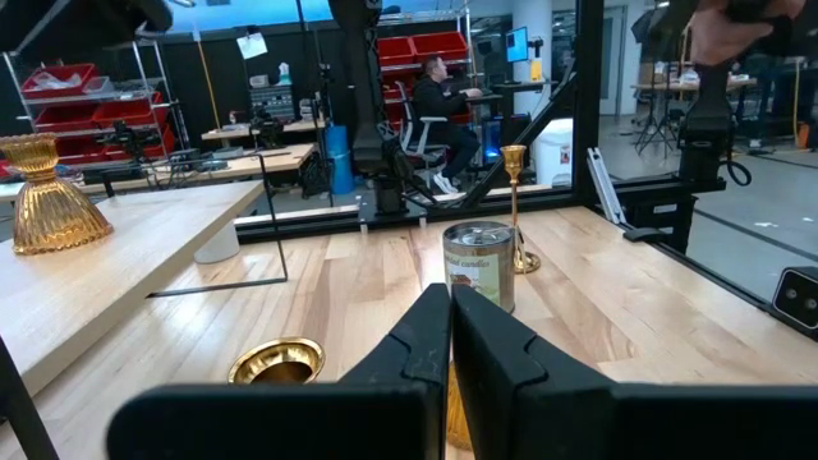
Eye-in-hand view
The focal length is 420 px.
How far does the brass holder at (285, 362) sit from the gripper fingertips in centimeters? Roughly is fine. Tell me briefly. Roughly 29 cm.
left or right of the jaws: the amber-orange bell-shaped candle stick holder at (60, 222)
Answer in a sentence. I'm going with left.
How far does the hand need to go straight ahead to be even with the amber-orange bell-shaped candle stick holder at (60, 222) in centimeters? Roughly is fine. Tell me briefly. Close to 23 cm.
